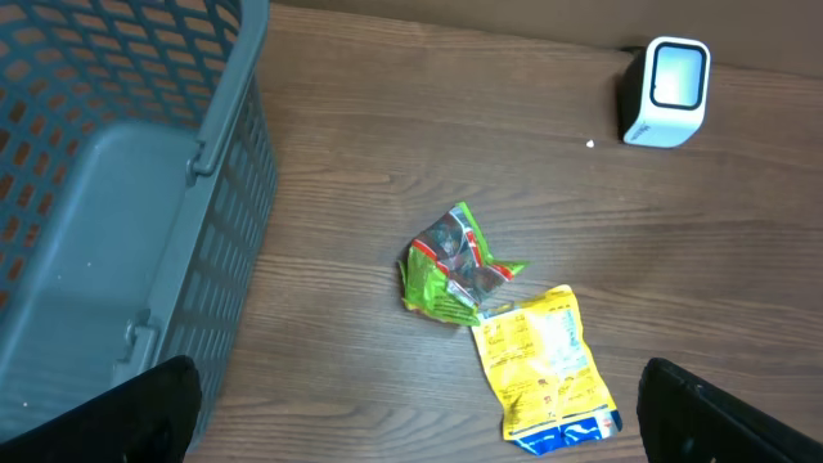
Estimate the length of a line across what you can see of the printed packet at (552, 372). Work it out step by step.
Actual span ~ 12.3 cm
Opposite edges: (496, 393), (591, 359)
Span in the image = sqrt((591 - 496)**2 + (393 - 359)**2) = 101 px
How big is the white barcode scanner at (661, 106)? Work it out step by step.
Actual span ~ 14.3 cm
Opposite edges: (657, 147), (668, 37)
Span in the image = sqrt((668 - 657)**2 + (147 - 37)**2) = 111 px
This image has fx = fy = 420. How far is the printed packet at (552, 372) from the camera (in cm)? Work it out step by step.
Distance from the camera = focal length * actual span / span in the image = 420 * 12.3 / 101 = 51.1 cm
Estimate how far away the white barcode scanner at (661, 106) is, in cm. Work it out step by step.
Distance from the camera = focal length * actual span / span in the image = 420 * 14.3 / 111 = 54.1 cm
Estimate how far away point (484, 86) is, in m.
0.605
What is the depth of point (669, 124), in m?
0.549
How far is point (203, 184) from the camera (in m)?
0.249
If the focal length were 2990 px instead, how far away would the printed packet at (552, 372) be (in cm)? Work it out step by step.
Distance from the camera = focal length * actual span / span in the image = 2990 * 12.3 / 101 = 364.1 cm
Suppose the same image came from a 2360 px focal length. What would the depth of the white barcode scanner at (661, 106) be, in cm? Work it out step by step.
Distance from the camera = focal length * actual span / span in the image = 2360 * 14.3 / 111 = 304.0 cm
